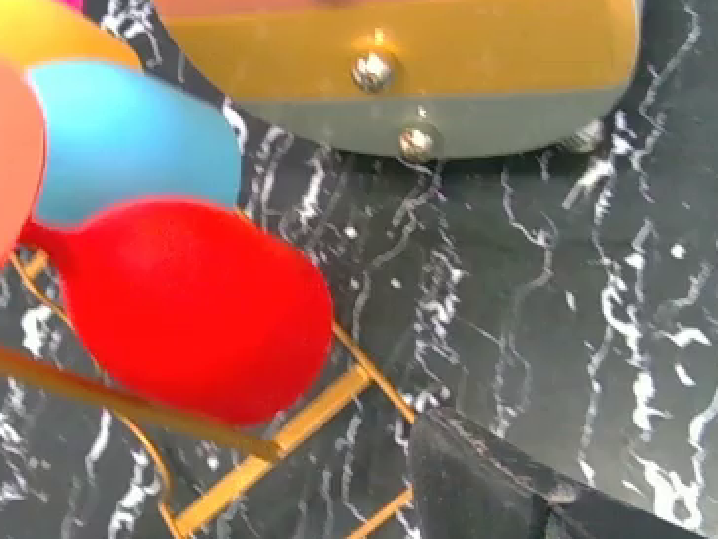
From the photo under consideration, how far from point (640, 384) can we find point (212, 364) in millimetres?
265

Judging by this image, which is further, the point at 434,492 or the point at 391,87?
the point at 391,87

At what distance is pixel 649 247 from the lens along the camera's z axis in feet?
1.633

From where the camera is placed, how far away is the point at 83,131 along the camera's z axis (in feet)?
1.004

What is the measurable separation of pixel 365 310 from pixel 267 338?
9.13 inches

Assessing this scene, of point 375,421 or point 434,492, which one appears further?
point 375,421

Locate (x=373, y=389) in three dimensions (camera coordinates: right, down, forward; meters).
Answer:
(0.007, 0.073, 0.522)

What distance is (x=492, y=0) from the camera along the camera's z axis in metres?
0.384

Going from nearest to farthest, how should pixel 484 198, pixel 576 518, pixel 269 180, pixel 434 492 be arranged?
pixel 576 518
pixel 434 492
pixel 484 198
pixel 269 180

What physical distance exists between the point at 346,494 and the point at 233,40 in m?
0.265

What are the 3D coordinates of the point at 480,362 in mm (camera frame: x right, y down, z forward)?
(67, 54, 506)

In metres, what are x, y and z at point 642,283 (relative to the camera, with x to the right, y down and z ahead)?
(0.149, 0.008, 0.493)

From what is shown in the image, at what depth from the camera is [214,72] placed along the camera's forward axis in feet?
1.580

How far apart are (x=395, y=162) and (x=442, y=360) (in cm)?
13.6

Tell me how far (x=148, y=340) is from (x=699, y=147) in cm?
35.0

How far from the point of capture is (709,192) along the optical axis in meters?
0.498

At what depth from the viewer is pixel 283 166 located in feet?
1.970

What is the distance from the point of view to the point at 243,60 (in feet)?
1.521

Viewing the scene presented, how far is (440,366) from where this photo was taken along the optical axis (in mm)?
513

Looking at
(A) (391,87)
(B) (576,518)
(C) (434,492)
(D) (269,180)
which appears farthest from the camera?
(D) (269,180)

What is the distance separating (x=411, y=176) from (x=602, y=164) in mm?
112

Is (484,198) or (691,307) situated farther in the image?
(484,198)

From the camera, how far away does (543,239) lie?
20.46 inches
